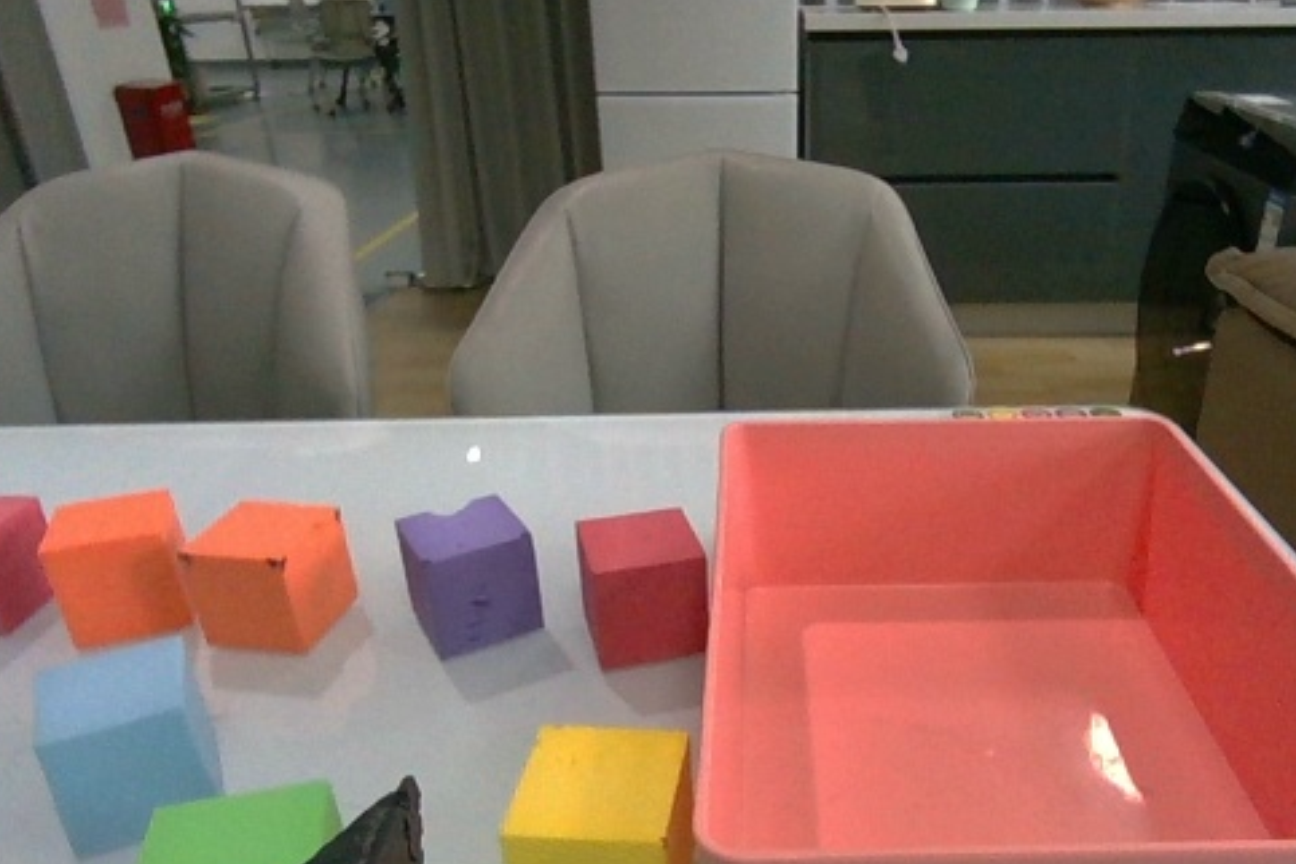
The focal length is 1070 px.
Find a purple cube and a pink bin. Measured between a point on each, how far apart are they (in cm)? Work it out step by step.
Purple cube: at (473, 580), depth ≈ 56.3 cm
Pink bin: at (1034, 698), depth ≈ 53.5 cm
Offset in the image plane ≈ 29.3 cm
Depth offset = 56.3 − 53.5 = 2.8 cm
Straight-line distance = √(offset in the image plane² + depth offset²) = √(29.3² + 2.8²) = 29.4 cm
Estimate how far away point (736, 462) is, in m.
0.57
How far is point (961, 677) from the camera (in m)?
0.55
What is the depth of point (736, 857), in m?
0.31
